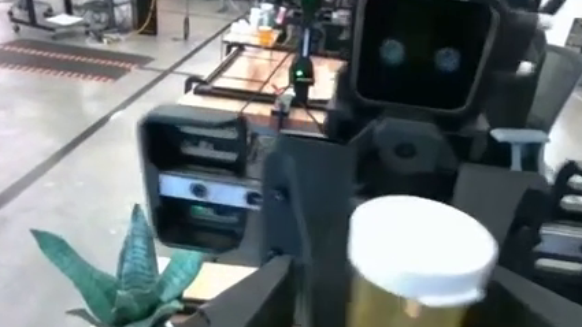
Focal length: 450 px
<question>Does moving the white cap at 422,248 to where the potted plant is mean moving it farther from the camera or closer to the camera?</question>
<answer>farther</answer>
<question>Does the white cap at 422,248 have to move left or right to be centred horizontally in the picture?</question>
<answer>left</answer>
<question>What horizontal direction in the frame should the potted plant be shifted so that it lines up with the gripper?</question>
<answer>right</answer>
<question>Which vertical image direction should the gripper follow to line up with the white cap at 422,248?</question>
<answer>up</answer>
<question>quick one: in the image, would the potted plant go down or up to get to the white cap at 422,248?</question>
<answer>up</answer>
